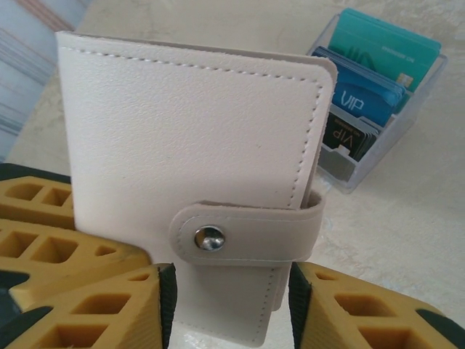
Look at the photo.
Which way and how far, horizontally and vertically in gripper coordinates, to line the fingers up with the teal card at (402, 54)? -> right by 13.3 centimetres, up by 5.5 centimetres
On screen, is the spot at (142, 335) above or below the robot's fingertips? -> below
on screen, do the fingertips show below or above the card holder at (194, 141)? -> below
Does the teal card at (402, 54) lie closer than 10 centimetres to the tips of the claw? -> no
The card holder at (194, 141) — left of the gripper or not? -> yes
